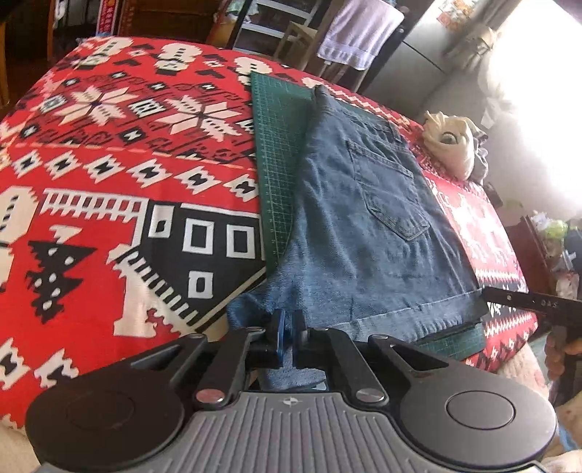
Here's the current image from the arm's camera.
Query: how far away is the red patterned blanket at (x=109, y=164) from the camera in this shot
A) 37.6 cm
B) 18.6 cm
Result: B
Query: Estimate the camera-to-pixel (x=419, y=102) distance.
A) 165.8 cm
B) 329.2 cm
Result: A
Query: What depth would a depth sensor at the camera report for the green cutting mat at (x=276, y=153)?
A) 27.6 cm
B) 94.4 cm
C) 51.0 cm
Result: A
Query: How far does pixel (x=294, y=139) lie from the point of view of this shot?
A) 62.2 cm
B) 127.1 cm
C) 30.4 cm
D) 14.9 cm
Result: C
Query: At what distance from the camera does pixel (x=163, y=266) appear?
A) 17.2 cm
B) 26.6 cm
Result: A
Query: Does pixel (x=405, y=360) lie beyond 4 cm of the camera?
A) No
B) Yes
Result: B
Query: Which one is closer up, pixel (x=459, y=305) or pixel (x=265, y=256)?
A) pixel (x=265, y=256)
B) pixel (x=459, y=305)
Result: A
